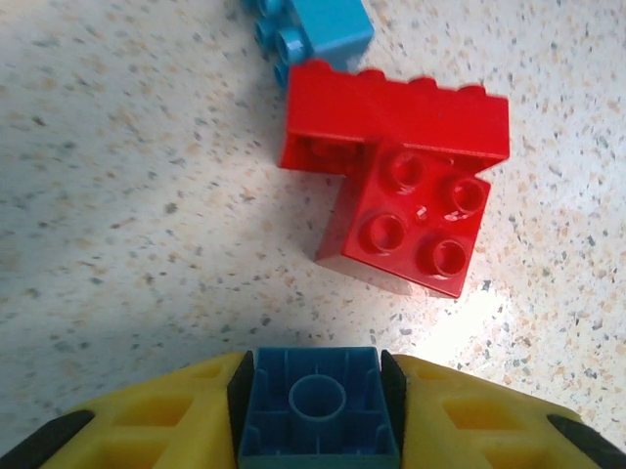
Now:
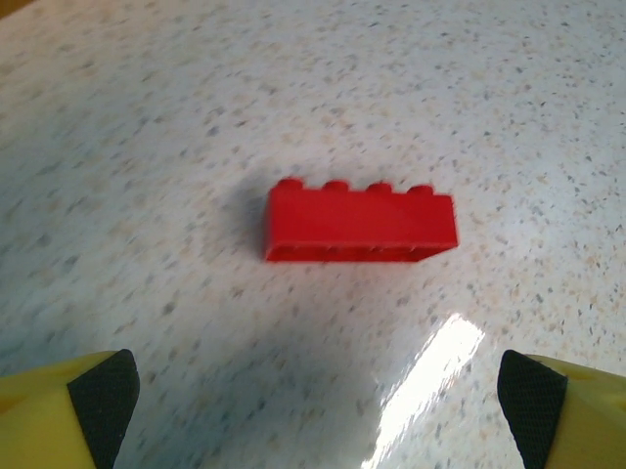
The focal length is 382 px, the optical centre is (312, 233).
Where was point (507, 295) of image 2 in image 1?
[553, 233]
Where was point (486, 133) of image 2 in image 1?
[553, 45]
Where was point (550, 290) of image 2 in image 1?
[605, 233]
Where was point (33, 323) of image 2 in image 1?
[25, 210]
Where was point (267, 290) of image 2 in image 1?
[281, 199]
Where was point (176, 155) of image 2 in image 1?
[188, 40]
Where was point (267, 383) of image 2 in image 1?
[274, 299]
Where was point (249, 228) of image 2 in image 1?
[266, 128]
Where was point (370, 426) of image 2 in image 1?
hidden
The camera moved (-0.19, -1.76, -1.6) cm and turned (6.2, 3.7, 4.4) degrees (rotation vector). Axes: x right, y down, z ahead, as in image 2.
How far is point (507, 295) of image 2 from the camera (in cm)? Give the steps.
In image 1: (553, 233)
Lens distortion: small
Without the rotation = (553, 233) rotated by (-6.2, -3.7, -4.4) degrees = (521, 257)
Disparity in y = 257 - 295 = -38 px
Pixels from centre = 257 - 233 = 24 px
Depth = (focal length * move down - pixels from centre * move ahead) / disparity = (382 * (-1.76) - 24 * (-1.6)) / (-38) = (-672.32 - (-38.4)) / (-38) = -633.92 / (-38) = 16.7 cm
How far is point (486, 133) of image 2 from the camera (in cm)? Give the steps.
In image 1: (553, 45)
Lens distortion: small
Without the rotation = (553, 45) rotated by (-6.2, -3.7, -4.4) degrees = (498, 84)
Disparity in y = 84 - 133 = -49 px
Pixels from centre = 84 - 233 = -149 px
Depth = (focal length * move down - pixels from centre * move ahead) / disparity = (382 * (-1.76) - (-149) * (-1.6)) / (-49) = (-672.32 - 238.4) / (-49) = -910.72 / (-49) = 18.6 cm
